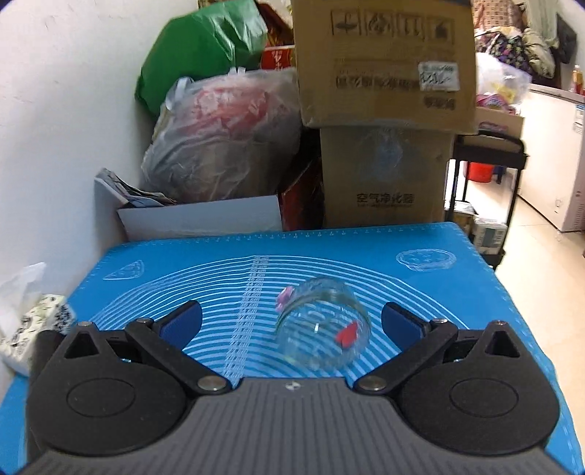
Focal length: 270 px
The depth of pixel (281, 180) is 20.2 inches.
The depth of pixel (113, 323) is 12.2 inches.
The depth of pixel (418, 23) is 9.9 inches.
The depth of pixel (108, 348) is 2.6 inches.
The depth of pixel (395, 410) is 1.9 inches.
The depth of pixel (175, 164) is 19.5 inches.
